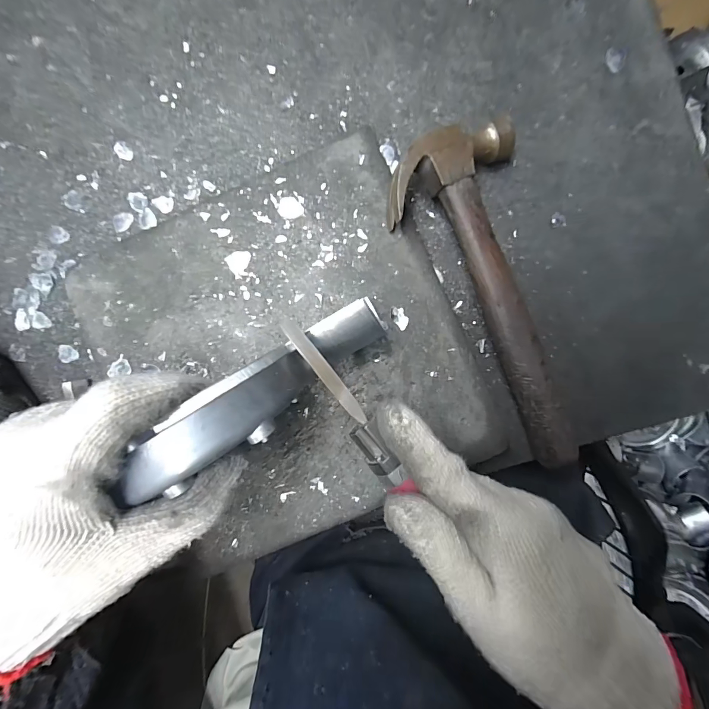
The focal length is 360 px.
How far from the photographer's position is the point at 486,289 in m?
0.295

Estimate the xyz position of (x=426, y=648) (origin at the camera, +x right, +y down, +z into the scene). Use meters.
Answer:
(0.041, 0.167, 0.206)

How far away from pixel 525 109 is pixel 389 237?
0.579 ft

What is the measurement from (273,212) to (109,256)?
152 millimetres

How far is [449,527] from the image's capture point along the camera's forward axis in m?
0.189

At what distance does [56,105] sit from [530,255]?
0.475 m

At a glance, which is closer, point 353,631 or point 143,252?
point 353,631

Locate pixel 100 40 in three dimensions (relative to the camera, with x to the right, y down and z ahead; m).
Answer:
(-0.243, -0.300, 0.347)

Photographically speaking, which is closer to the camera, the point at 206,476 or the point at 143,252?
the point at 206,476

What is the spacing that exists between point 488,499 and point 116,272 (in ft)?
1.105

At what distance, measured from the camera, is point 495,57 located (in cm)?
32.7

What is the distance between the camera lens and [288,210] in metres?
0.307

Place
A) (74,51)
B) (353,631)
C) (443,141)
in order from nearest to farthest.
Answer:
(353,631)
(443,141)
(74,51)

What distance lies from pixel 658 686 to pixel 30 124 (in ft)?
2.017

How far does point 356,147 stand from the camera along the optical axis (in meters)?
0.302

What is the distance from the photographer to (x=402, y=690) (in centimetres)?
18.3

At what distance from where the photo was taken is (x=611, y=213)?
0.323 m

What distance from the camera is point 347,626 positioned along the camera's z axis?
23.2 cm

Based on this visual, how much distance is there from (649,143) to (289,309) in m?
0.349

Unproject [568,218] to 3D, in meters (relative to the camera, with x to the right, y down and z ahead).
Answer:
(0.192, -0.121, 0.324)

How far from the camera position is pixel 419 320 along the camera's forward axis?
303mm

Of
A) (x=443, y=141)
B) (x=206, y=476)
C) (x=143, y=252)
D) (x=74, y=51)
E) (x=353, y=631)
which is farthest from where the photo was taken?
(x=74, y=51)
